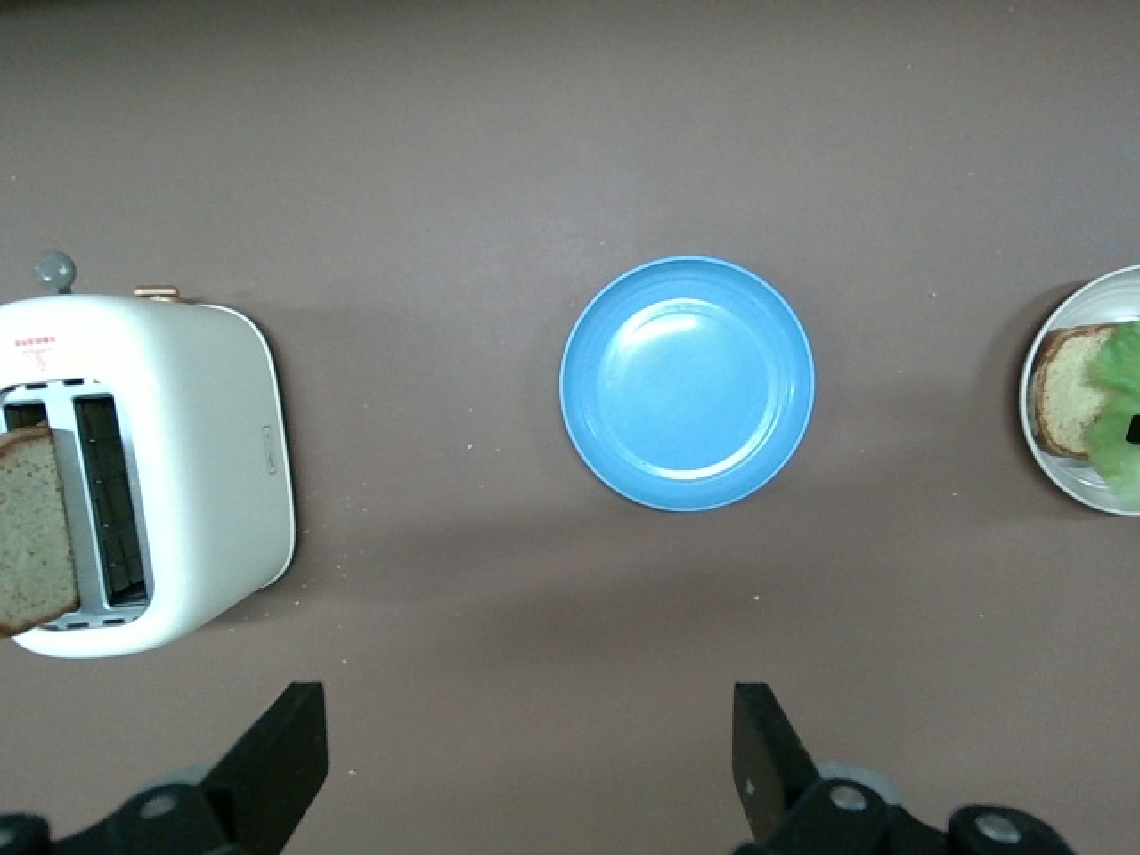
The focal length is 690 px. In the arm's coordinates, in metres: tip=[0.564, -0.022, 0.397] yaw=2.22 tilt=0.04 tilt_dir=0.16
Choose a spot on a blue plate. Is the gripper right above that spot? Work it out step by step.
Blue plate: pixel (686, 360)
Going straight down, the gripper lands at: (574, 448)
Error right in the image ≈ 0.091 m
Error up in the image ≈ 0.069 m
Image right, in the arm's axes = (cos(yaw), sin(yaw)) = (cos(2.22), sin(2.22)) = (-0.605, 0.797)
Image up, in the arm's axes = (-sin(yaw), cos(yaw)) = (-0.797, -0.605)
Move = error right · image right + error up · image up = 0.091 · (-0.605, 0.797) + 0.069 · (-0.797, -0.605) = (-0.110, 0.031) m
New position = tip + move = (0.564, -0.022) + (-0.110, 0.031) = (0.454, 0.009) m
Distance to move = √((-0.110)² + 0.031²) = 0.114 m
Lined up (within 0.02 m)? 0.114 ≥ 0.02, so no
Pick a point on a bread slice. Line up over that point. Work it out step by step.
Bread slice: pixel (38, 565)
Going straight down, the gripper lands at: (574, 448)
Error right in the image ≈ -0.301 m
Error up in the image ≈ -0.034 m
Image right, in the arm's axes = (cos(yaw), sin(yaw)) = (cos(2.22), sin(2.22)) = (-0.605, 0.797)
Image up, in the arm's axes = (-sin(yaw), cos(yaw)) = (-0.797, -0.605)
Move = error right · image right + error up · image up = -0.301 · (-0.605, 0.797) + (-0.034) · (-0.797, -0.605) = (0.209, -0.219) m
New position = tip + move = (0.564, -0.022) + (0.209, -0.219) = (0.773, -0.241) m
Distance to move = √(0.209² + (-0.219)²) = 0.303 m
Lined up before moving (within 0.02 m)? 0.303 ≥ 0.02, so no
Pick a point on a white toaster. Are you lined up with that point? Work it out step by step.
White toaster: pixel (152, 387)
Going straight down, the gripper lands at: (574, 448)
Error right in the image ≈ -0.245 m
Error up in the image ≈ 0.064 m
Image right, in the arm's axes = (cos(yaw), sin(yaw)) = (cos(2.22), sin(2.22)) = (-0.605, 0.797)
Image up, in the arm's axes = (-sin(yaw), cos(yaw)) = (-0.797, -0.605)
Move = error right · image right + error up · image up = -0.245 · (-0.605, 0.797) + 0.064 · (-0.797, -0.605) = (0.097, -0.234) m
New position = tip + move = (0.564, -0.022) + (0.097, -0.234) = (0.661, -0.256) m
Distance to move = √(0.097² + (-0.234)²) = 0.253 m
Lined up (within 0.02 m)? 0.253 ≥ 0.02, so no
